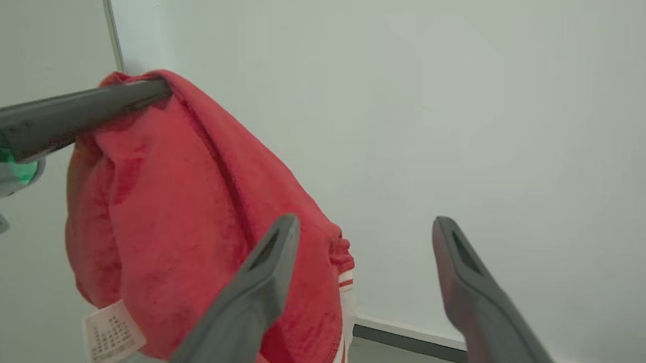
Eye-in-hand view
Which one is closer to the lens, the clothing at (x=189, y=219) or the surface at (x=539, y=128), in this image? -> The clothing at (x=189, y=219) is nearer the lens.
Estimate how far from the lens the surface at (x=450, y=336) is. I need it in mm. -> It's roughly 696 mm from the lens.
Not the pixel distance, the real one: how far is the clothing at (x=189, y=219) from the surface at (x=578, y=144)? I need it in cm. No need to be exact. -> Roughly 57 cm.
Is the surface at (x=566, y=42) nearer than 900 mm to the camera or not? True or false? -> True.
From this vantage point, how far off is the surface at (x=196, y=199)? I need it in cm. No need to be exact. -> About 18 cm from the camera.
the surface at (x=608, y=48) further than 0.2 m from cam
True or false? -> True.
